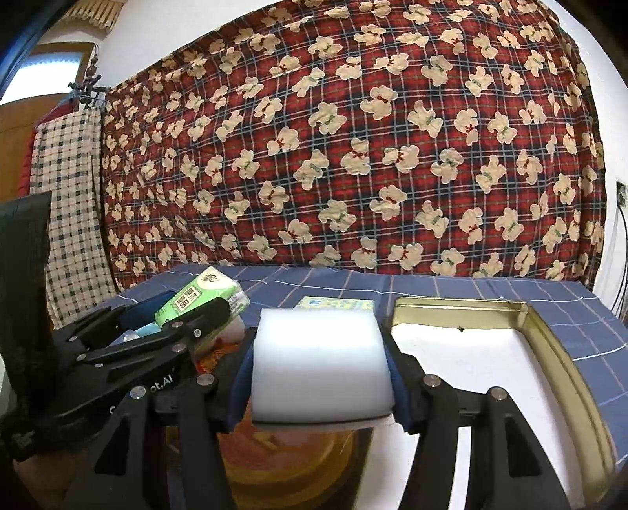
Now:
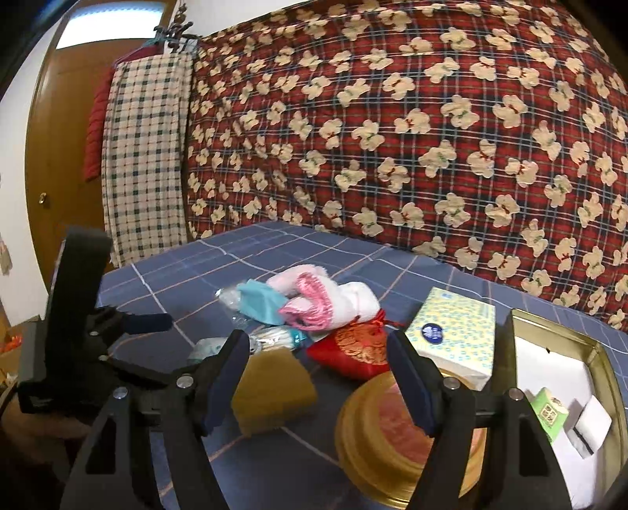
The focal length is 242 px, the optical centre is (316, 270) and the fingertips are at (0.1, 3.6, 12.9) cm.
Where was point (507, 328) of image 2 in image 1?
[391, 319]
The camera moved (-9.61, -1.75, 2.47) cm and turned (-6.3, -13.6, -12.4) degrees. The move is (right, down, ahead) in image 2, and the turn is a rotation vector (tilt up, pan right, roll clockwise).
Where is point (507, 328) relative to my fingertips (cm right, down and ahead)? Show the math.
Match in image 1: (391, 319)
Lens distortion: too large to triangulate
Estimated depth ≈ 21.8 cm
Right of the camera ≈ 23.0 cm
Down from the camera ≈ 7.0 cm
From the fingertips = (right, down, depth) − fingertips = (23.0, 7.0, 21.8) − (0.1, 3.6, 12.9) = (22.9, 3.4, 8.9) cm
Between the fingers? no
